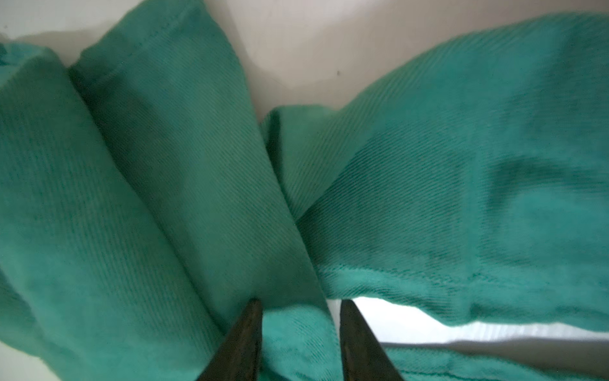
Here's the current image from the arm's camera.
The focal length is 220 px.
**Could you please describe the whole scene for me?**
Crumpled teal-green fabric lies in folds across a pale surface, with seams and edges showing. Two dark gripper fingertips reach in from the bottom of the view, with some of the fabric visible between them.

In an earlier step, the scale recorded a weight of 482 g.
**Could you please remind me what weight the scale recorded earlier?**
The scale recorded a weight of 482 g.

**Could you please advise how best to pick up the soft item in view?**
Pinch a fold or edge gently

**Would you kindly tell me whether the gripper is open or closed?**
Open

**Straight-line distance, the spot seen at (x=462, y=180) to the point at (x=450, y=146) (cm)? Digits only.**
1.5

